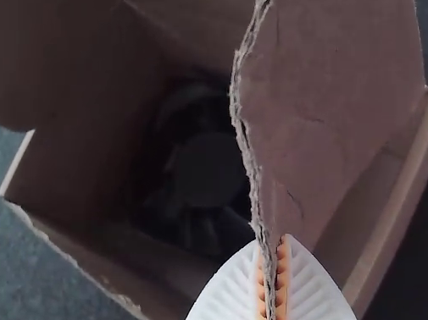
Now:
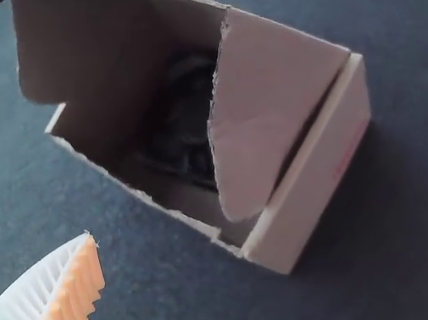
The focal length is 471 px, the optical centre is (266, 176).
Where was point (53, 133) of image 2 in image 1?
[7, 197]
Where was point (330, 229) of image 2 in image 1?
[381, 319]
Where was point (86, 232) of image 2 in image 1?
hidden
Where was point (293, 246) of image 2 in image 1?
out of view
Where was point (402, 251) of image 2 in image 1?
out of view
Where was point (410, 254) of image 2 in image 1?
out of view
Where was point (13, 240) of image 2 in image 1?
out of view
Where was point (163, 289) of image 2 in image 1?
out of view
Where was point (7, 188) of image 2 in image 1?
out of view
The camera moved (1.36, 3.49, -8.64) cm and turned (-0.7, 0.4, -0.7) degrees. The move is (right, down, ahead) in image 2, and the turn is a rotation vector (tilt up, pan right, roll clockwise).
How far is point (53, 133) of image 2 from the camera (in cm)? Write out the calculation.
In image 1: (7, 197)
Lens distortion: too large to triangulate
Depth ≈ 28.3 cm
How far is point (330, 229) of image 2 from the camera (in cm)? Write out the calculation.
In image 1: (381, 319)
Lens distortion: too large to triangulate
Depth ≈ 31.0 cm
